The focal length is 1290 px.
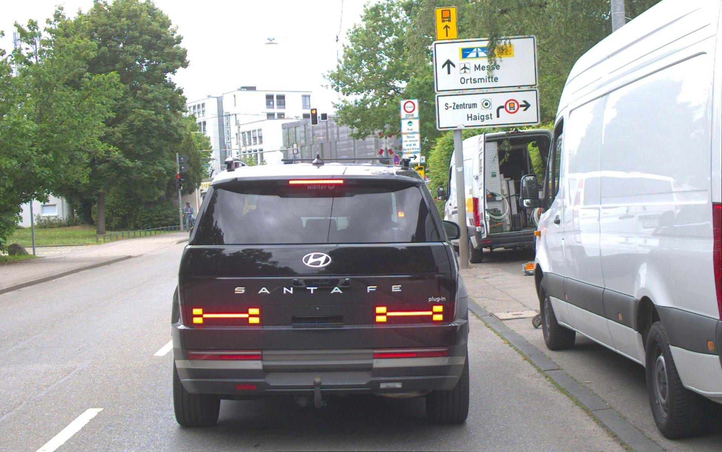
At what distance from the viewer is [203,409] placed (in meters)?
8.09

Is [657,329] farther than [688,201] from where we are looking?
Yes

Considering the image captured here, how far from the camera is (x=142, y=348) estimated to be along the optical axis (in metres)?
12.9

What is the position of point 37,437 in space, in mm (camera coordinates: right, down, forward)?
(-2027, 1351, 8142)

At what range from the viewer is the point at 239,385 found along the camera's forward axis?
7.42m

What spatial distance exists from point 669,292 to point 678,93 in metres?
1.11

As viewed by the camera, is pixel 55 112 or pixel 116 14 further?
pixel 116 14

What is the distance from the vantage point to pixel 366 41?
65585 mm

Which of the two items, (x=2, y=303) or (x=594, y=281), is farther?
(x=2, y=303)

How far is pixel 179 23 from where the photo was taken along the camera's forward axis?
206 feet

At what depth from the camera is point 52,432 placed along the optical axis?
8391mm

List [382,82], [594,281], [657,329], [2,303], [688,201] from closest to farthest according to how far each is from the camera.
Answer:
[688,201] → [657,329] → [594,281] → [2,303] → [382,82]

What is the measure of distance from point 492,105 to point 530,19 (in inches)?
133

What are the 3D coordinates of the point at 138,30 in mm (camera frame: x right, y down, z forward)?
(-10354, -8931, 60744)

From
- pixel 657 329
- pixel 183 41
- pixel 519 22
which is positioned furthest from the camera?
pixel 183 41

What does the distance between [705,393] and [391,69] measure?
59461 millimetres

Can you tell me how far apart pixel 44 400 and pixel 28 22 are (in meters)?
29.2

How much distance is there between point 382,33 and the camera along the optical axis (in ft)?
209

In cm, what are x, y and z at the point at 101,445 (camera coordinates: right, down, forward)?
(-157, 135, 787)

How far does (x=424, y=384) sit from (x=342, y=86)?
5804cm

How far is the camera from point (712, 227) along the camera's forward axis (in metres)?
6.49

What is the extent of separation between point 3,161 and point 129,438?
2793 cm

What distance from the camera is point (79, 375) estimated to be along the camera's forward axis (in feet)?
36.4
